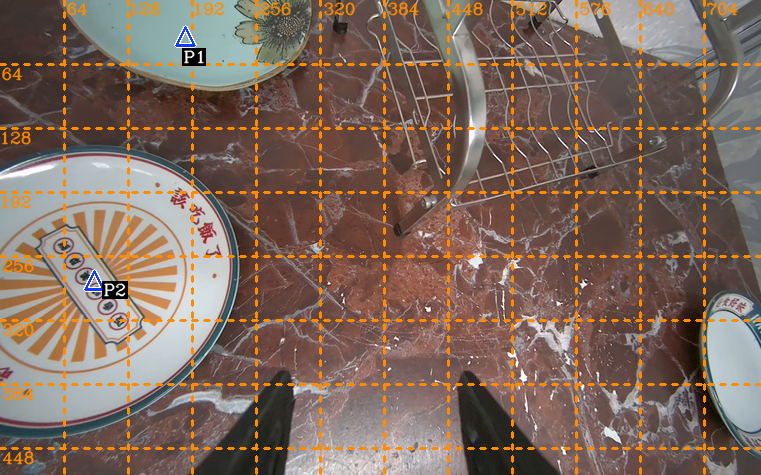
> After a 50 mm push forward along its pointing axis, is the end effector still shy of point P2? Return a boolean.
true
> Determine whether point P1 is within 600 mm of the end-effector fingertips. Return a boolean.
true
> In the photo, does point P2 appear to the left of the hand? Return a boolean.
true
